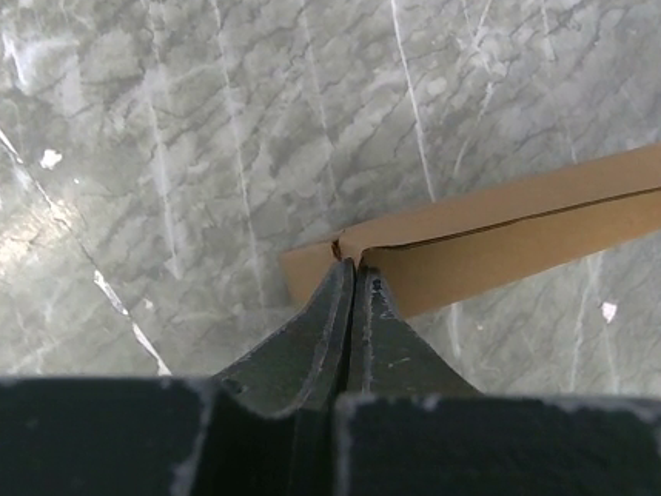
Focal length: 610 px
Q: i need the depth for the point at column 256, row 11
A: 23.2 centimetres
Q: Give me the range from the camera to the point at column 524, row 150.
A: 26.3 centimetres
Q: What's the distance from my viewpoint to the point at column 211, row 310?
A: 23.1 centimetres
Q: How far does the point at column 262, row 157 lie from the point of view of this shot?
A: 23.4 centimetres
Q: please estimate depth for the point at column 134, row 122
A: 22.2 centimetres
